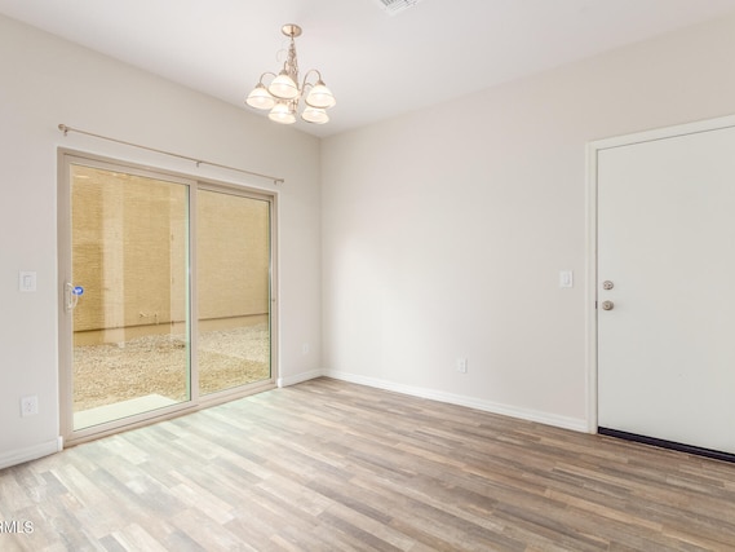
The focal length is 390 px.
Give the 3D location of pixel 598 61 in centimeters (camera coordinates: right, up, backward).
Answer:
(178, 166, -303)

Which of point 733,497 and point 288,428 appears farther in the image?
point 288,428

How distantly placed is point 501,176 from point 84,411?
3963 mm

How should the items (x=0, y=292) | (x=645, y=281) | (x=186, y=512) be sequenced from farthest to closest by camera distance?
(x=645, y=281) → (x=0, y=292) → (x=186, y=512)

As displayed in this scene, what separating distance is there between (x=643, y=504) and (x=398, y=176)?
10.7ft

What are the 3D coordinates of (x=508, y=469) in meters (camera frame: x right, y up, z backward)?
(0.90, -1.24, -2.50)

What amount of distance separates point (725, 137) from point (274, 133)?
381 cm

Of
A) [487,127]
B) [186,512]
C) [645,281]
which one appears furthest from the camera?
[487,127]

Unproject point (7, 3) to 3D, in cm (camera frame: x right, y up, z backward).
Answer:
(-227, 171, -235)

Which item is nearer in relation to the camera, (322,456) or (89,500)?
(89,500)

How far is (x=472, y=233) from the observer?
3658 mm

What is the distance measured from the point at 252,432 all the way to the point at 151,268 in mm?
1671

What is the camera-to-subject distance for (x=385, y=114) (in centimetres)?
410

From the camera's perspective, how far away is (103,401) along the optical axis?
3084 millimetres

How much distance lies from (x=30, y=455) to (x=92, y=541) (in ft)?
4.05

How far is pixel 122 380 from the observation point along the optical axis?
10.5 feet

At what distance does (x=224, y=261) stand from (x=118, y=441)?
1.78 m

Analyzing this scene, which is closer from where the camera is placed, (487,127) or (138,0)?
(138,0)

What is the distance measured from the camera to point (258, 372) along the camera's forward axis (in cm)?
422

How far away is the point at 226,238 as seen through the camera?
3908 millimetres

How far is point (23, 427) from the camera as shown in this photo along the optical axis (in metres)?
2.54

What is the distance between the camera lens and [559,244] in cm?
322

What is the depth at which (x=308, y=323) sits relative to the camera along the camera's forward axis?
15.2 ft
